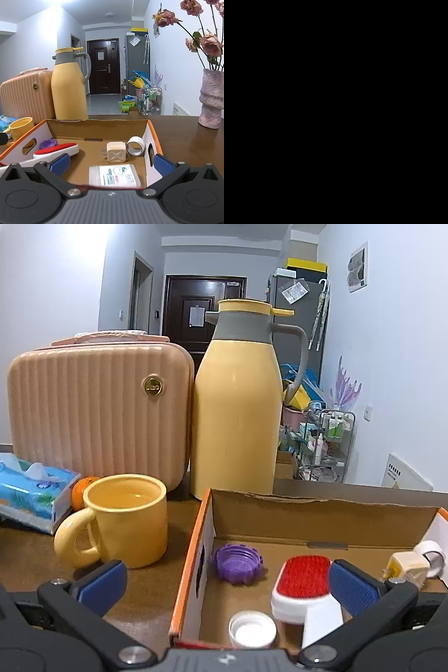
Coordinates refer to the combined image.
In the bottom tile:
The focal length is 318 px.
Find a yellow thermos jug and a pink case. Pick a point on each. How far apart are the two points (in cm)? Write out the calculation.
Yellow thermos jug: pixel (235, 409), depth ≈ 43.9 cm
Pink case: pixel (97, 413), depth ≈ 43.0 cm
Offset across the image ≈ 20.2 cm
Depth offset = 43.9 − 43.0 = 0.9 cm
Distance = √(offset across the image² + depth offset²) = √(20.2² + 0.9²) = 20.2 cm
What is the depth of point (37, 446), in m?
0.44
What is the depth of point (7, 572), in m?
0.29
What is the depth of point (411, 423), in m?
1.29
